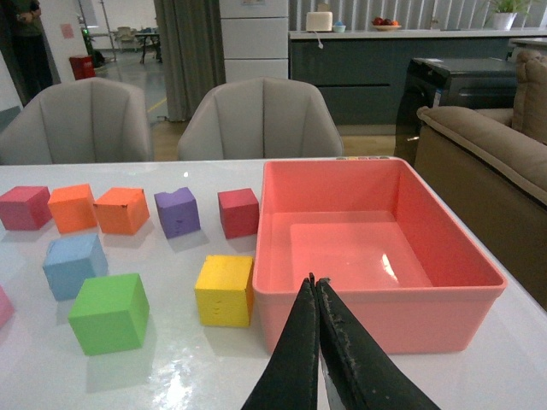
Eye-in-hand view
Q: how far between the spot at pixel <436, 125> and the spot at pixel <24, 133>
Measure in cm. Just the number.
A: 161.7
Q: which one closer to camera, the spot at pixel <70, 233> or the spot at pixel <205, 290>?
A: spot at pixel <205, 290>
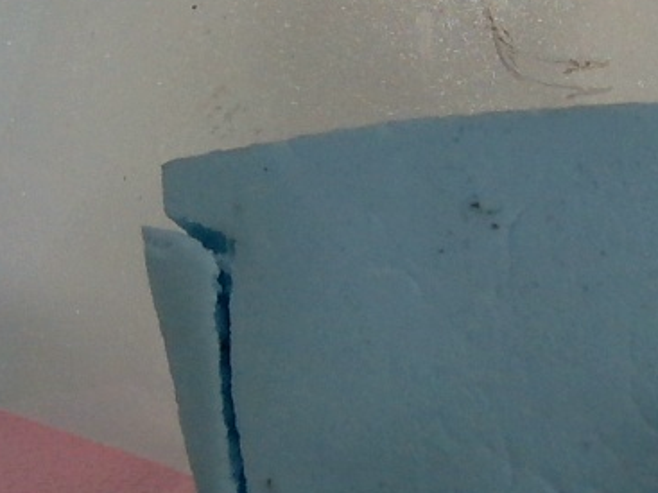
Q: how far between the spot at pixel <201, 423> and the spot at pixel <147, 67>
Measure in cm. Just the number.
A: 14.7
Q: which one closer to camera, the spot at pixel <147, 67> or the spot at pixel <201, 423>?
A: spot at pixel <201, 423>
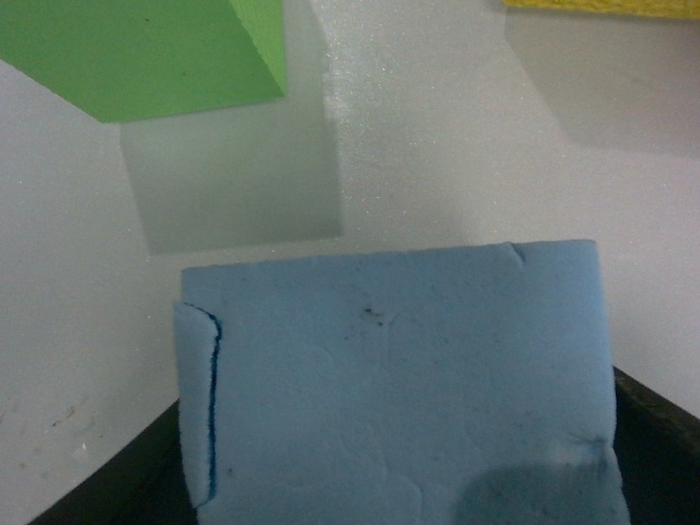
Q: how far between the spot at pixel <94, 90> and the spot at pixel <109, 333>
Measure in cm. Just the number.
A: 7.3
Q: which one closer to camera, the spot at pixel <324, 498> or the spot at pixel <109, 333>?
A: spot at pixel <324, 498>
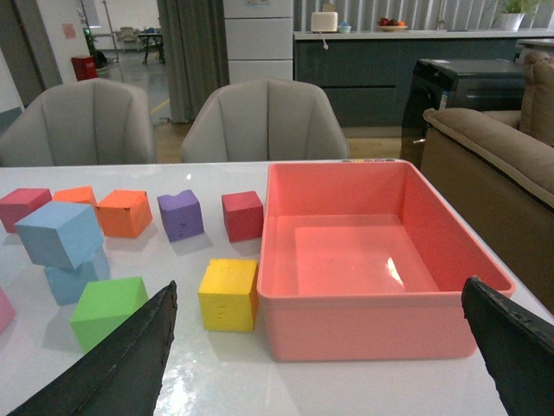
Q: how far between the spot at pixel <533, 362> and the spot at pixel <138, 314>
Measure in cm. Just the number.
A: 9.1
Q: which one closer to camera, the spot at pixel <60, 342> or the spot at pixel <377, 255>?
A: spot at pixel <60, 342>
